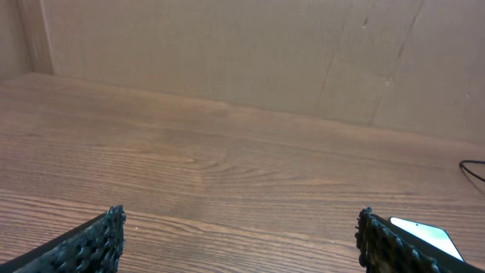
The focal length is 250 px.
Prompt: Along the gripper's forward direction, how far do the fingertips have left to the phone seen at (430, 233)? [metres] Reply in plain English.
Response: The forward offset of the phone seen at (430, 233) from the gripper's fingertips along the gripper's axis is 0.161 m.

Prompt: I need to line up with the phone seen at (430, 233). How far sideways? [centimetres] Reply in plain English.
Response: The lateral move that lines the hand up with the phone seen at (430, 233) is 24.6 cm right.

